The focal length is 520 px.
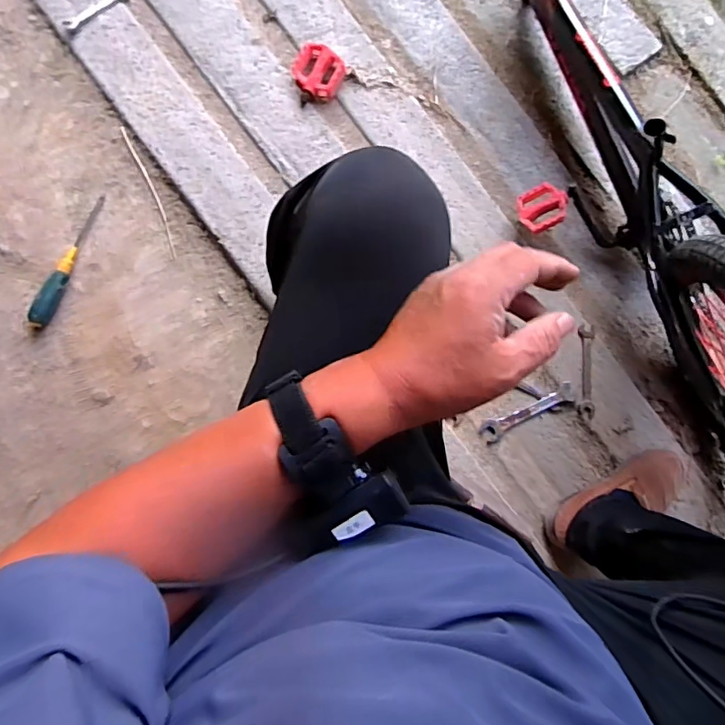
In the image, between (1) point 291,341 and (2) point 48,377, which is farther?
(2) point 48,377

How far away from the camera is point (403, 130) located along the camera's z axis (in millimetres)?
862

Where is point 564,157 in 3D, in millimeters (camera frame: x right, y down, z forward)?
(364, -369, 901)

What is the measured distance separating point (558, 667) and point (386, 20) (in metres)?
0.952

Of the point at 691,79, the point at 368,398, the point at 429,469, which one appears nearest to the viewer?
the point at 368,398

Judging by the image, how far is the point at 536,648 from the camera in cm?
27.3

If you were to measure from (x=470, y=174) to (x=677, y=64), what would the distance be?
0.479 metres

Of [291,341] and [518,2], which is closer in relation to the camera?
[291,341]

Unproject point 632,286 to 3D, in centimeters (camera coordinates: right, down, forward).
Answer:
(47.9, -13.6, 89.3)

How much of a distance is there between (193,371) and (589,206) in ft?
2.406

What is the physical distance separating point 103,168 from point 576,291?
0.797 meters

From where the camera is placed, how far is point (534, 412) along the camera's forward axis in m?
0.874

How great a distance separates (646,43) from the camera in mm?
912

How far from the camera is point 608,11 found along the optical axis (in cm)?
89.0

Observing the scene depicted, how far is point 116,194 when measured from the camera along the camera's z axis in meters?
0.846

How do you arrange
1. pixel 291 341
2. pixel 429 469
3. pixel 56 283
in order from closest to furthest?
pixel 291 341 < pixel 429 469 < pixel 56 283

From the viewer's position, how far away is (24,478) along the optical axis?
84.2 centimetres

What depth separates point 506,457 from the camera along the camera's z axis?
2.869 ft

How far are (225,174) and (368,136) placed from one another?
0.797 ft

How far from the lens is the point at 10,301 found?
845 millimetres

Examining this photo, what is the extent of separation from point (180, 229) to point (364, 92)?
0.382 m

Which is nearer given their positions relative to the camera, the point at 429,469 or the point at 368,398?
the point at 368,398

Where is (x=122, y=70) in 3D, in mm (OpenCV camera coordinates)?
(-379, -466, 828)
